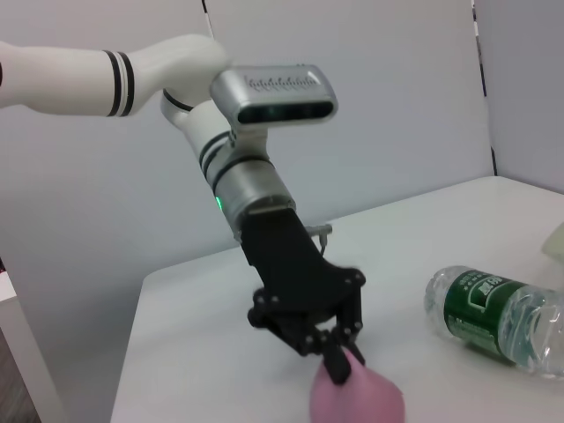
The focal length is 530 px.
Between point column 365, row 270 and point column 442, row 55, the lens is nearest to point column 365, row 270.
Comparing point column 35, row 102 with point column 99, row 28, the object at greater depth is point column 99, row 28.
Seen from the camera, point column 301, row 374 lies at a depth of 46.8 centimeters.
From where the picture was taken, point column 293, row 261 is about 40.9 centimeters away.
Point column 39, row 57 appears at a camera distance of 43.6 centimeters.
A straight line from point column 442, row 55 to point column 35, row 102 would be 62.3 centimeters long.
